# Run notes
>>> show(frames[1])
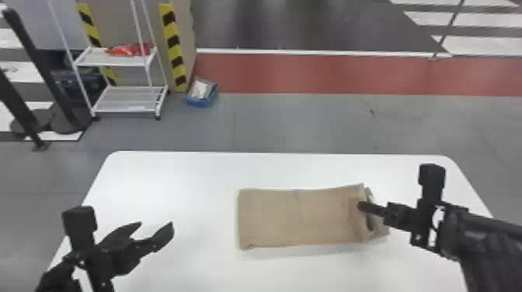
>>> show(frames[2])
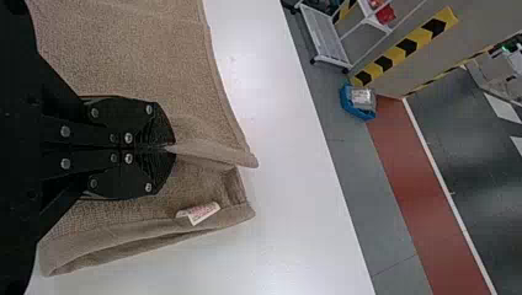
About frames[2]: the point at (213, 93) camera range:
31 centimeters
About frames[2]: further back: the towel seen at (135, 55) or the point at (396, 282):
the point at (396, 282)
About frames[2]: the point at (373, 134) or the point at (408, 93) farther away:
the point at (408, 93)
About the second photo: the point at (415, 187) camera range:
215 centimeters
